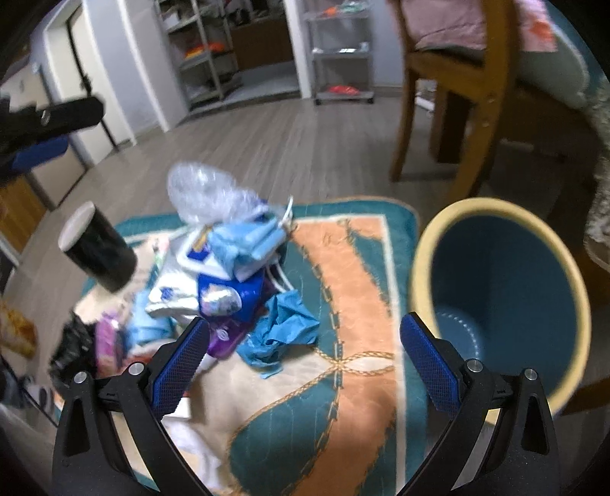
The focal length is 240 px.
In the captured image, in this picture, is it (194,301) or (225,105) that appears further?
(225,105)

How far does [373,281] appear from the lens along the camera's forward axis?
0.722ft

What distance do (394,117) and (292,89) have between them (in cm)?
95.4

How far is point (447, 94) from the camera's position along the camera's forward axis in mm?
500

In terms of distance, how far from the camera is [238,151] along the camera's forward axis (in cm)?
93.2

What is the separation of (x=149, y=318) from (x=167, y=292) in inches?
2.16

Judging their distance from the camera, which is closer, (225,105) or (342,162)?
(342,162)

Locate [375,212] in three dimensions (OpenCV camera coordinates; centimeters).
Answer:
(8.3, -4.7, 27.0)

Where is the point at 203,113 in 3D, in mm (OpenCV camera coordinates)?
(-834, -1123, 1531)

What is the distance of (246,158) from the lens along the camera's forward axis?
0.876 m

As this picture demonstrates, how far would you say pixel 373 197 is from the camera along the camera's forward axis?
640mm

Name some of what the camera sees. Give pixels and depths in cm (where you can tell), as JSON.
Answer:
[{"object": "crumpled blue paper", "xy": [282, 328], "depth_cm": 16.5}, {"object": "crumpled clear plastic bag", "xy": [202, 191]}, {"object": "black paper cup", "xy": [95, 248]}]

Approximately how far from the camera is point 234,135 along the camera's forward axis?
3.497ft

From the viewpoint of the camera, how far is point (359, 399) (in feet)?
0.524

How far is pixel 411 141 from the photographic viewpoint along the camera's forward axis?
31.95 inches

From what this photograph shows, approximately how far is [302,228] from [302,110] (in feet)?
3.815

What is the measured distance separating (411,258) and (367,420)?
0.162 metres

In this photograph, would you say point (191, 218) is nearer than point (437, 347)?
No
